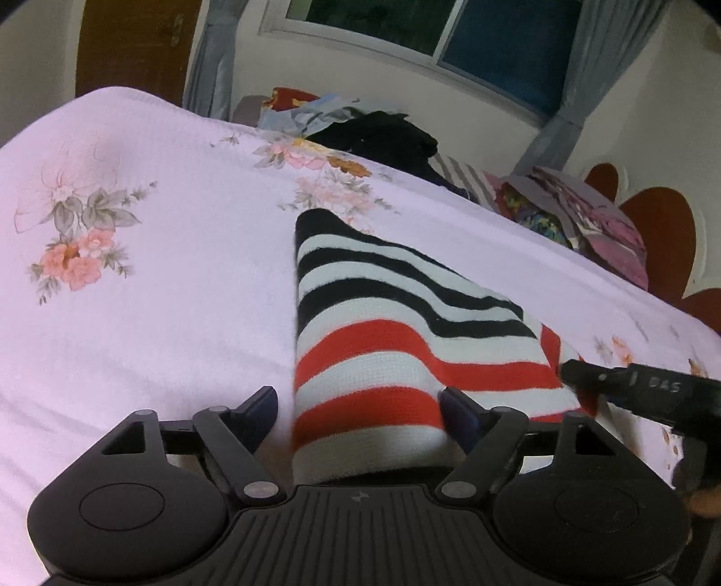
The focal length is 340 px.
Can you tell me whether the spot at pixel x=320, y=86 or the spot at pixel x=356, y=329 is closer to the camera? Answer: The spot at pixel x=356, y=329
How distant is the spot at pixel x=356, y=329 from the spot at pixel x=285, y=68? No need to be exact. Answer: Roughly 68 in
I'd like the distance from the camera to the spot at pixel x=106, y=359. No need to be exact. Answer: Roughly 6 in
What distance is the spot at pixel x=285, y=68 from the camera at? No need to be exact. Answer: Roughly 52 in
